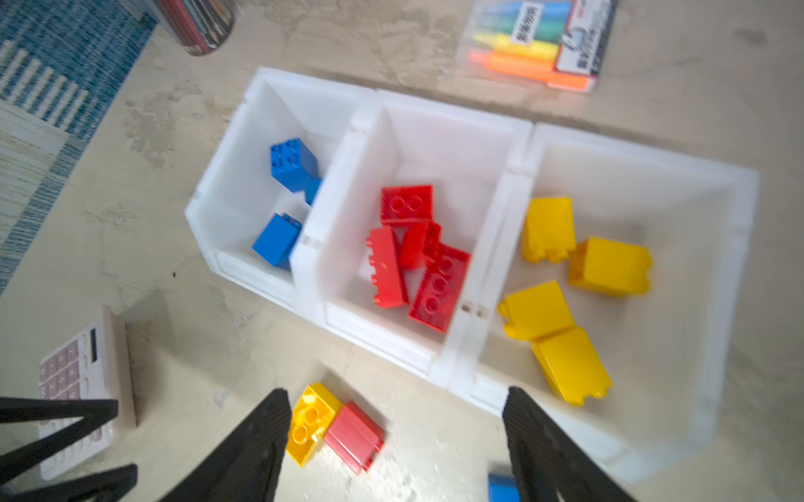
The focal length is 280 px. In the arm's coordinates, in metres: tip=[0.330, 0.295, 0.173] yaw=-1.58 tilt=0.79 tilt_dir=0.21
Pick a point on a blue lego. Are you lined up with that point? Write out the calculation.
Blue lego: pixel (274, 243)
Where the gripper would land if lowered straight down: (430, 372)
Error right in the picture ≈ -0.142 m
Error up in the picture ≈ 0.103 m
Picture right, in the arm's axes = (cos(yaw), sin(yaw)) = (cos(-1.58), sin(-1.58)) = (-0.009, -1.000)
Picture up, in the arm's axes = (-sin(yaw), cos(yaw)) = (1.000, -0.009)
Move = error right × picture right + error up × picture up = -0.142 × (-0.009, -1.000) + 0.103 × (1.000, -0.009) = (0.104, 0.141) m
Target = tip + move = (0.330, 0.295) + (0.104, 0.141) = (0.434, 0.436) m
Length of the move = √(0.104² + 0.141²) = 0.175 m
Lined up (within 0.02 m)? 0.175 ≥ 0.02, so no
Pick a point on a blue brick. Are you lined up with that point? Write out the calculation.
Blue brick: pixel (501, 482)
Where the gripper would land if lowered straight down: (430, 372)
Error right in the picture ≈ 0.045 m
Error up in the picture ≈ -0.072 m
Picture right, in the arm's axes = (cos(yaw), sin(yaw)) = (cos(-1.58), sin(-1.58)) = (-0.009, -1.000)
Picture up, in the arm's axes = (-sin(yaw), cos(yaw)) = (1.000, -0.009)
Move = error right × picture right + error up × picture up = 0.045 × (-0.009, -1.000) + (-0.072) × (1.000, -0.009) = (-0.072, -0.044) m
Target = tip + move = (0.330, 0.295) + (-0.072, -0.044) = (0.258, 0.251) m
Length of the move = √((-0.072)² + (-0.044)²) = 0.084 m
Lined up (within 0.02 m)? 0.084 ≥ 0.02, so no
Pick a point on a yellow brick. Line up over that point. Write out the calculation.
Yellow brick: pixel (316, 408)
Where the gripper would land if lowered straight down: (430, 372)
Error right in the picture ≈ -0.098 m
Error up in the picture ≈ -0.030 m
Picture right, in the arm's axes = (cos(yaw), sin(yaw)) = (cos(-1.58), sin(-1.58)) = (-0.009, -1.000)
Picture up, in the arm's axes = (-sin(yaw), cos(yaw)) = (1.000, -0.009)
Move = error right × picture right + error up × picture up = -0.098 × (-0.009, -1.000) + (-0.030) × (1.000, -0.009) = (-0.029, 0.098) m
Target = tip + move = (0.330, 0.295) + (-0.029, 0.098) = (0.301, 0.393) m
Length of the move = √((-0.029)² + 0.098²) = 0.102 m
Lined up already (within 0.02 m)? 0.102 ≥ 0.02, so no
